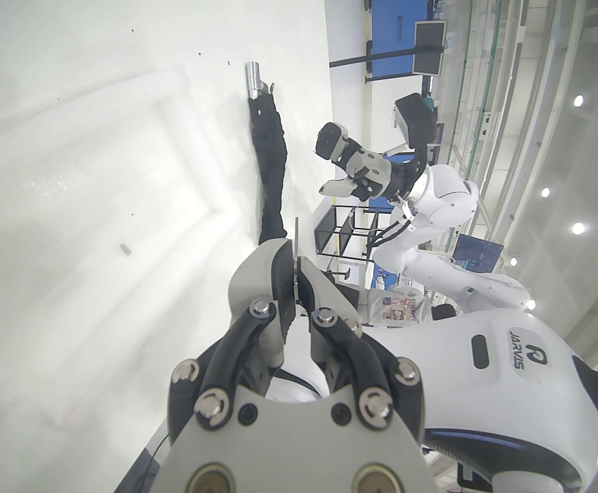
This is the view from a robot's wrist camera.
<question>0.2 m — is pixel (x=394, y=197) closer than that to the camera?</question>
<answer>no</answer>
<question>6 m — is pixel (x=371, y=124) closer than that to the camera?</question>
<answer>yes</answer>
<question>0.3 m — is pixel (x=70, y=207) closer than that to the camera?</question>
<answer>yes</answer>
